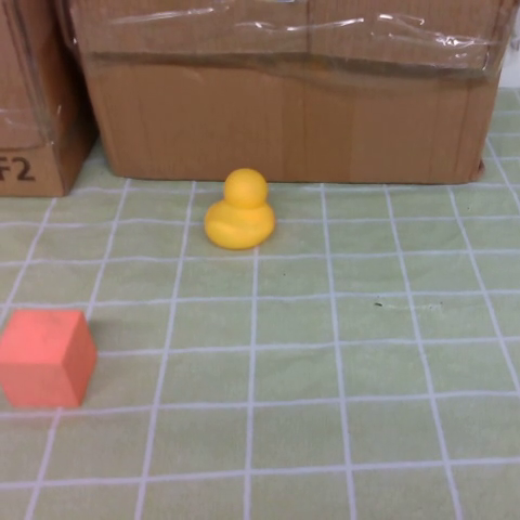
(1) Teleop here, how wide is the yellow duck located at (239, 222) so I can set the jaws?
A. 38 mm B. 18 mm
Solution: A.
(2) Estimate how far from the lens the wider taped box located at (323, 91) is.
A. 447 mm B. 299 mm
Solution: A.
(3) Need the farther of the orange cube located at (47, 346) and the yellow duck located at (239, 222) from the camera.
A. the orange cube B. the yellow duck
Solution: B.
